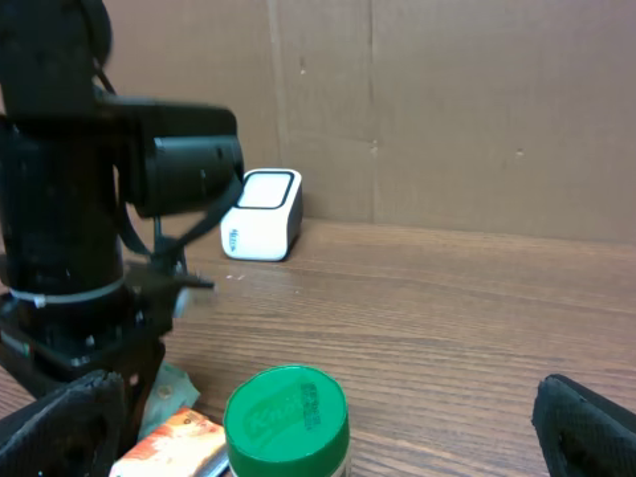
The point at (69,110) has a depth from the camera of 7.9 inches.
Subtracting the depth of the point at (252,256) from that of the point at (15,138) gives -13.9 inches.
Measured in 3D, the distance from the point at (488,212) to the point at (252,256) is 12.9 inches.
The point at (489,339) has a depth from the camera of 15.4 inches.
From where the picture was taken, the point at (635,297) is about 17.1 inches away.
